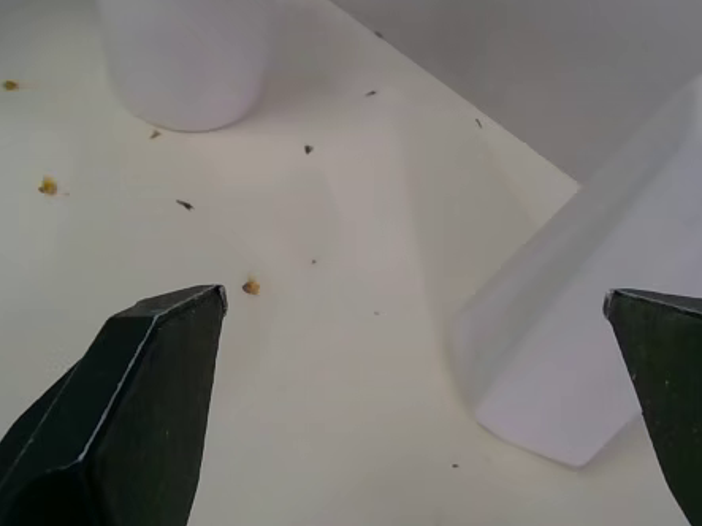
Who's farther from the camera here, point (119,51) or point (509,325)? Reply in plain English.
From the camera's viewpoint, the farther of point (119,51) and point (509,325) is point (119,51).

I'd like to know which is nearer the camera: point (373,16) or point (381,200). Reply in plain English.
Checking point (373,16) against point (381,200), the one with less depth is point (381,200).

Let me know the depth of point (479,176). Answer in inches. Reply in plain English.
Point (479,176) has a depth from the camera of 13.7 inches.

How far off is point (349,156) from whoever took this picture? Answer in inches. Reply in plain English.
Seen from the camera, point (349,156) lies at a depth of 13.1 inches.

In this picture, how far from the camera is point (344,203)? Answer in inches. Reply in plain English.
Along the camera's viewing axis, point (344,203) is 12.3 inches out.

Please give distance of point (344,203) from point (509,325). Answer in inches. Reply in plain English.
The 3D distance between point (344,203) and point (509,325) comes to 4.7 inches.

